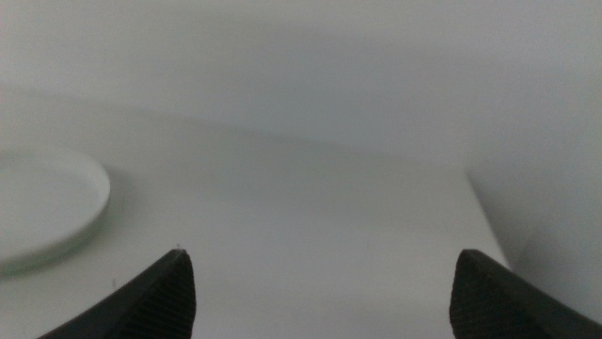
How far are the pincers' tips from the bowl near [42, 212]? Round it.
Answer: 38 centimetres
